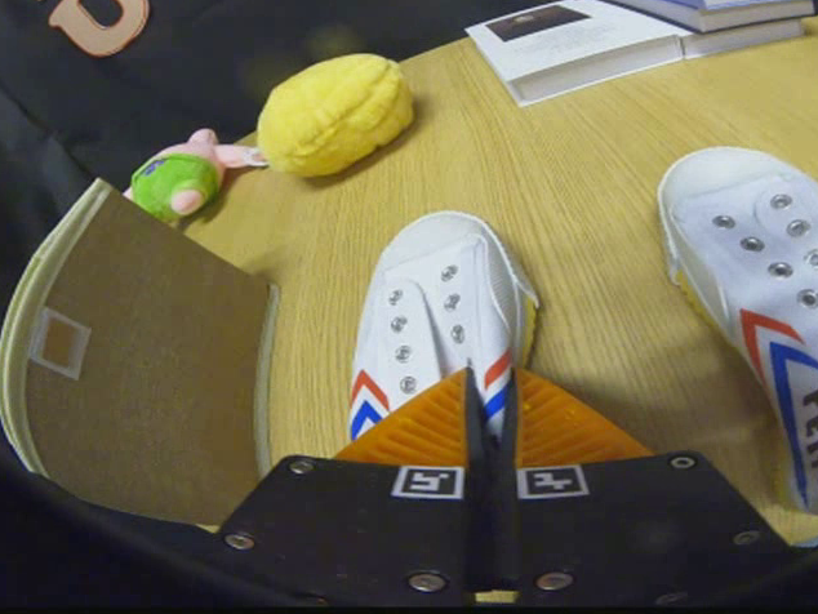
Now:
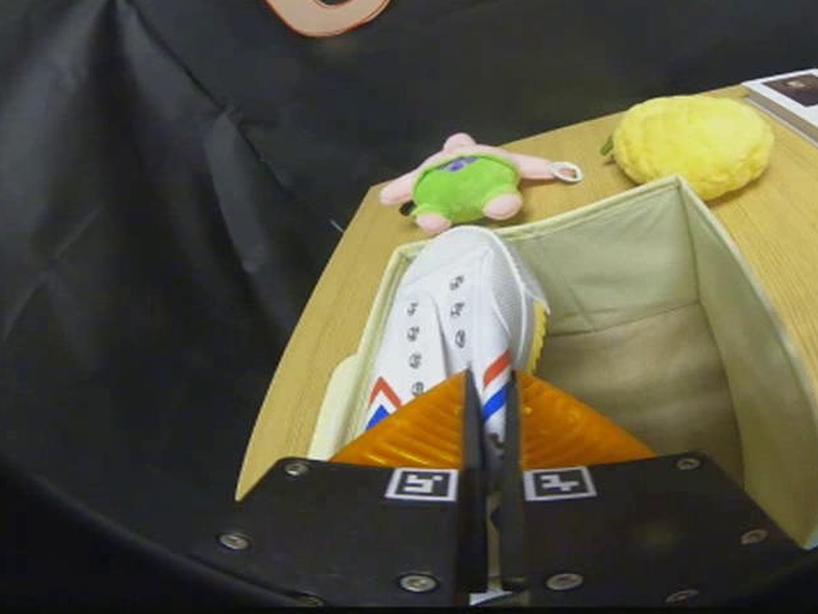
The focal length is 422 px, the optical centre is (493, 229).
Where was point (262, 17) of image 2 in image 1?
[67, 46]
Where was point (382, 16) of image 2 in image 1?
[146, 28]
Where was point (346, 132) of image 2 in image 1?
[142, 136]
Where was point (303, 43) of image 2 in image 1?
[100, 62]
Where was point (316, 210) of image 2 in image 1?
hidden
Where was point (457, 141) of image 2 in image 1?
[194, 138]
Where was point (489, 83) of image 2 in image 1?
[244, 71]
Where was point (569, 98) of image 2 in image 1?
hidden
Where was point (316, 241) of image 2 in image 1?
hidden
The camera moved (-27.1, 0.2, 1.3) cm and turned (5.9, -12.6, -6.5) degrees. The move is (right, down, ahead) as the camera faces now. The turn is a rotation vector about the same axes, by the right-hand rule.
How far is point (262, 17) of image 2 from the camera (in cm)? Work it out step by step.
In image 1: (67, 46)
Lens distortion: too large to triangulate
Estimated depth ≈ 64.4 cm
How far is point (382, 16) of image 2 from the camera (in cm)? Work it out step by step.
In image 1: (146, 28)
Lens distortion: too large to triangulate
Estimated depth ≈ 66.3 cm
